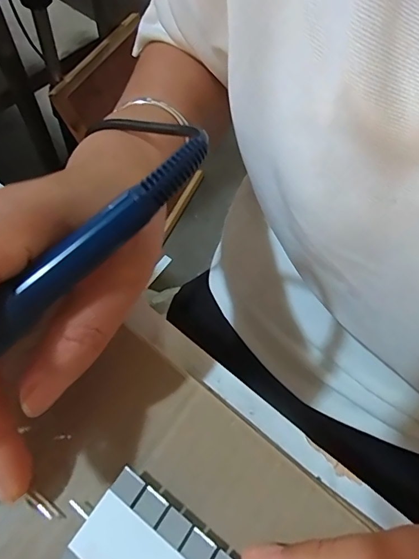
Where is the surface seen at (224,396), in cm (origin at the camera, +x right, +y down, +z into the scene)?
(0.7, 5.1, 20.0)

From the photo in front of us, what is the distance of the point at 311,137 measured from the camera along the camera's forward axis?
19.3 centimetres

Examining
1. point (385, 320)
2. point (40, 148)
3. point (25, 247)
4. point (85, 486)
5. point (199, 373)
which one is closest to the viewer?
point (25, 247)

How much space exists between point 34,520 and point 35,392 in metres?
0.05

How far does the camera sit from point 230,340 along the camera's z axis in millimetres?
373

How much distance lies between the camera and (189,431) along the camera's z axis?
184 mm

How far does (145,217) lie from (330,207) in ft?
0.35

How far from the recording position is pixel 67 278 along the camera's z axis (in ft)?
0.46

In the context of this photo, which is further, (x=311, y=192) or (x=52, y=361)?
(x=311, y=192)

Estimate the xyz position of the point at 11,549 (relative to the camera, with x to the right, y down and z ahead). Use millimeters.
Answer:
(-69, 93, 166)

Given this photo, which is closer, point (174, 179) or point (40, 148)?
point (174, 179)

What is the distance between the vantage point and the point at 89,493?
175 millimetres

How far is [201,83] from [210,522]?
23.3 centimetres

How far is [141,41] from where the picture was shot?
0.993ft

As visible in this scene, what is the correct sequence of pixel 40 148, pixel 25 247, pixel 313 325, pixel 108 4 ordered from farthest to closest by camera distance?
pixel 40 148 > pixel 108 4 > pixel 313 325 > pixel 25 247

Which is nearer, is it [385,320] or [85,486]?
[85,486]

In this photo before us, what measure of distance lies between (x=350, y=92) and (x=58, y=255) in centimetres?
13.5

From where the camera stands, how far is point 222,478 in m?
0.18

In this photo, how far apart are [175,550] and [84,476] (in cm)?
4.3

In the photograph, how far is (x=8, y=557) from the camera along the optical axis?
0.17m

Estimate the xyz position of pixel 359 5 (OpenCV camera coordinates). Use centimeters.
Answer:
(6.0, -11.0, 15.8)

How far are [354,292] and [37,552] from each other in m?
0.18

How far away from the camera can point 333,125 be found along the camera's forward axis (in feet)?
0.60
